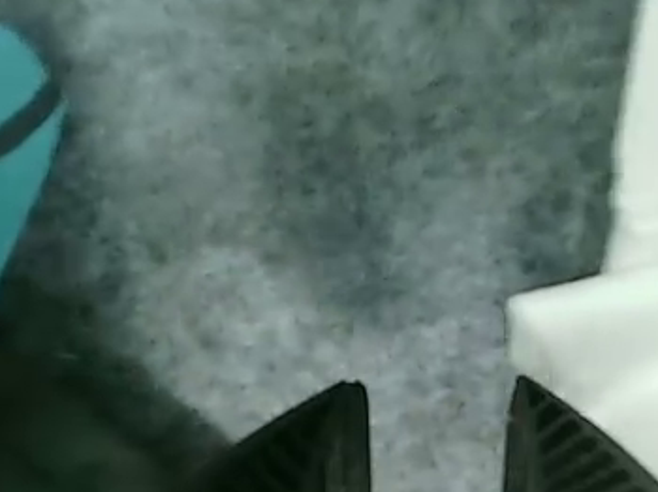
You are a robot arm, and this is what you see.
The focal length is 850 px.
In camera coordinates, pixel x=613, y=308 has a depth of 142 mm.
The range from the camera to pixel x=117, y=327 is 149 mm.
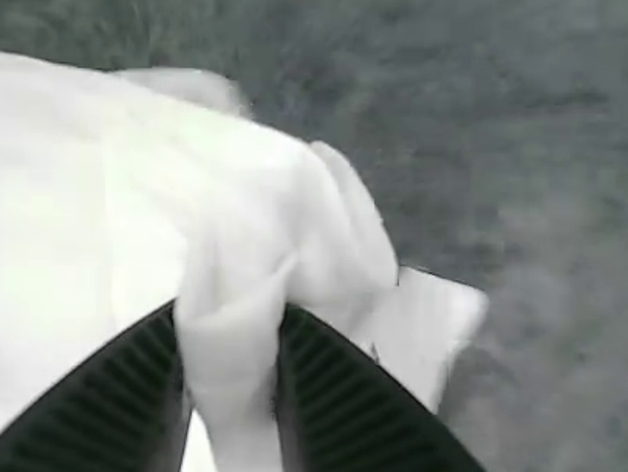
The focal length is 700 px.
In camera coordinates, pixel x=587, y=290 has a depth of 212 mm.
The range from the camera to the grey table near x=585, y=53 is 182 mm.
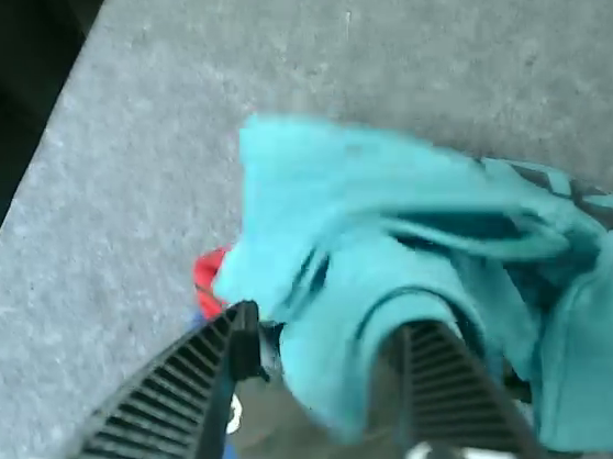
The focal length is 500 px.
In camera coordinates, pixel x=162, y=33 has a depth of 286 mm.
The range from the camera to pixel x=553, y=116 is 266 mm.
